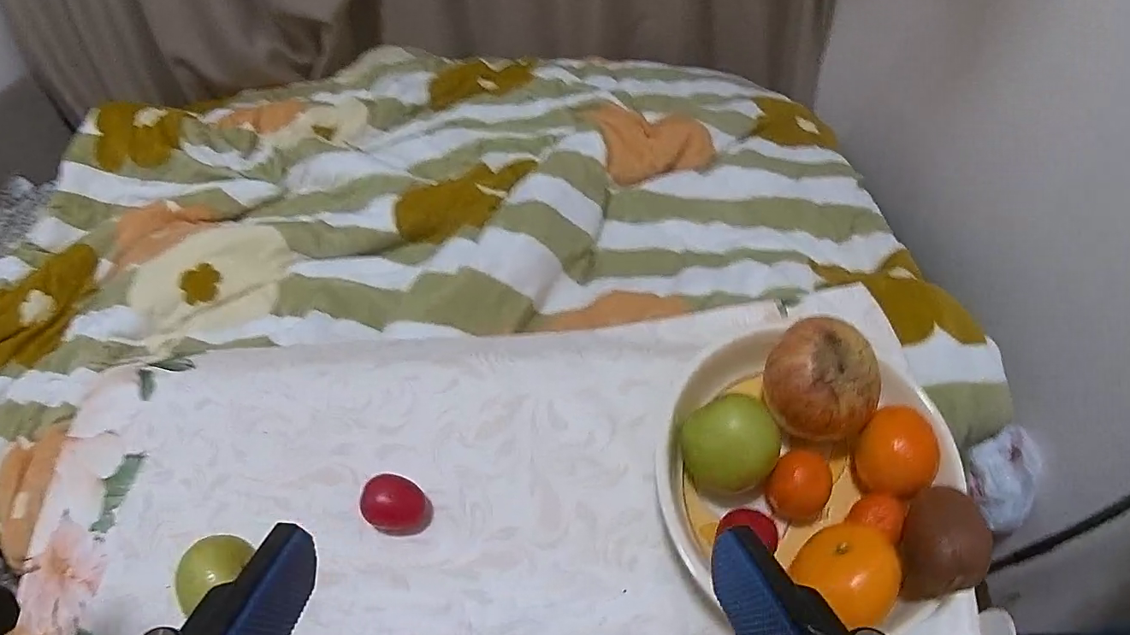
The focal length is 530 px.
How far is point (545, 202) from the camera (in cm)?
62.6
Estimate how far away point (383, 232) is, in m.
0.678
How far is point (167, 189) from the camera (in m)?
0.766
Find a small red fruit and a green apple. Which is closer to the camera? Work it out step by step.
Small red fruit: pixel (396, 506), depth ~ 26.3 cm
Green apple: pixel (729, 440), depth ~ 23.6 cm
Comparison: 23.6 < 26.3
Closer: green apple
